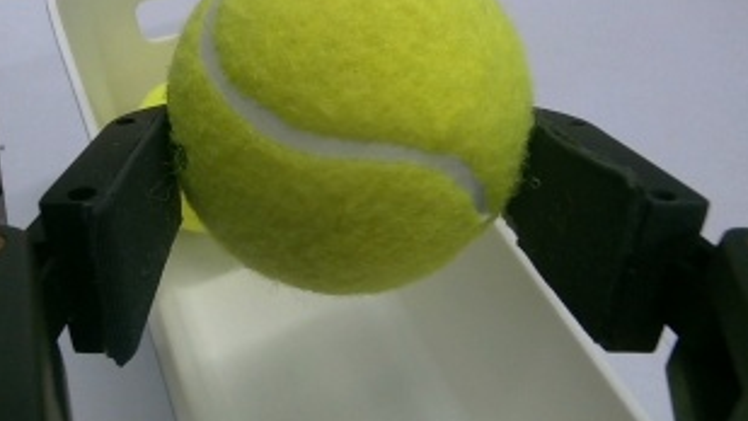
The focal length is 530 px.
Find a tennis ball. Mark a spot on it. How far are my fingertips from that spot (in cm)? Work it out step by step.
Where the fingertips would meet: at (332, 165), depth ≈ 10.8 cm
Tennis ball: at (349, 83), depth ≈ 6.5 cm
Forward = object depth − fingertip depth = 6.5 − 10.8 = -4.3 cm
Right of the fingertips ≈ 0.0 cm
Down from the fingertips ≈ -0.8 cm
Straight-line distance = √(forward² + right² + down²) = √((-4.3)² + 0.0² + (-0.8)²) = 4.4 cm
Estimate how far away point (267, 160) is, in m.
0.069
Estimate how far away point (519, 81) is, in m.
0.074
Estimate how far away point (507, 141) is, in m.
0.073
